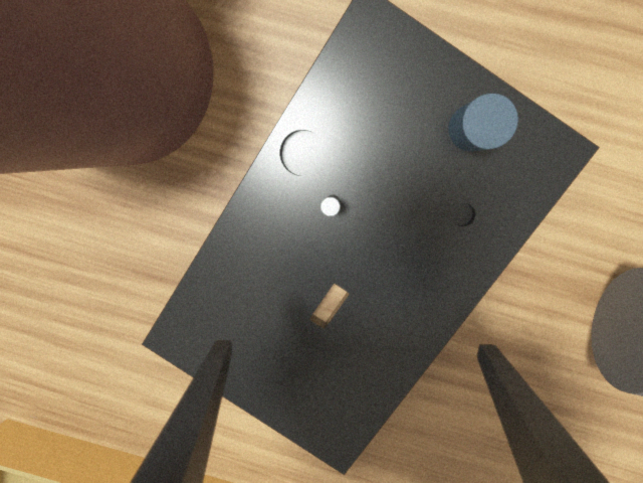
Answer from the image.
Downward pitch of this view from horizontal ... 79°
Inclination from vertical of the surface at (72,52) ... 2°
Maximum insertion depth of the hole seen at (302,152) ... 0.7 cm
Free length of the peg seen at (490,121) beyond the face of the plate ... 2.1 cm
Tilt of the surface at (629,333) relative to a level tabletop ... 90°
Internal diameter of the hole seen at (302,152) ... 1.8 cm
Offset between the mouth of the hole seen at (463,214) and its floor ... 0.4 cm
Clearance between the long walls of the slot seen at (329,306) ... 0.7 cm
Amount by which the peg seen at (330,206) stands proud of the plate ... 1.9 cm
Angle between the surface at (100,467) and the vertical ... 0°
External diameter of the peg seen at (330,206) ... 0.6 cm
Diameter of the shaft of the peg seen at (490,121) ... 1.7 cm
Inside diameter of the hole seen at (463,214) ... 0.9 cm
